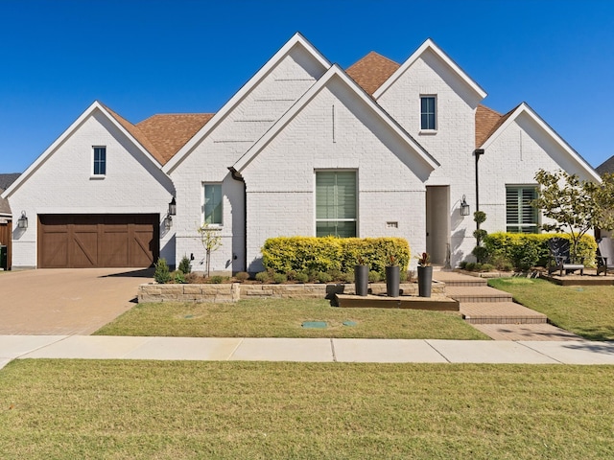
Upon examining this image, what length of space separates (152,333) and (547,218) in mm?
14626

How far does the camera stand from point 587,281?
429 inches

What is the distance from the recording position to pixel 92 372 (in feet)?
15.4

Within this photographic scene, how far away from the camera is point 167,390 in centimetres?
411

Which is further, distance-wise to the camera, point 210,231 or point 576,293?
point 210,231

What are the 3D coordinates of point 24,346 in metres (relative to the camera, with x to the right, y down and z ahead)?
(-4.75, 1.96, 5.92)

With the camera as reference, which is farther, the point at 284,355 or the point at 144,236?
the point at 144,236

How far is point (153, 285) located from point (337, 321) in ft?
16.7

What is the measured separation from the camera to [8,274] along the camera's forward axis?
15359 millimetres

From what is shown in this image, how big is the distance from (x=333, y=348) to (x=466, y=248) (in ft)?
33.9

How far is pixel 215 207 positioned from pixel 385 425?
10.9 metres

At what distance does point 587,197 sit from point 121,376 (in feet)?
48.5

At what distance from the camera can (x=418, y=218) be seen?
456 inches

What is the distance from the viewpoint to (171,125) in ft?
66.6

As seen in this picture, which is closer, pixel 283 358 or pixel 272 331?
pixel 283 358

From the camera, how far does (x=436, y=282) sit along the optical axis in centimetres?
991

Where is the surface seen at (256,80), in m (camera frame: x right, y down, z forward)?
(-1.91, -5.71, 13.38)

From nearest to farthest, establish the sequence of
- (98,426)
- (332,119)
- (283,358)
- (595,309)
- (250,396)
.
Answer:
(98,426) < (250,396) < (283,358) < (595,309) < (332,119)

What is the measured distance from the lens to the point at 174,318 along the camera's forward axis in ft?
25.6

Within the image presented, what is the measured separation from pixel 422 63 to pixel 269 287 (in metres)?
11.2

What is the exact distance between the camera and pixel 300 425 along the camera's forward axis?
132 inches

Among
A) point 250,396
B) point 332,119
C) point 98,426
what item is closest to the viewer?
point 98,426

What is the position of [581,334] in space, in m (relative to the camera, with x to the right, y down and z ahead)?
(5.38, 2.06, 6.90)
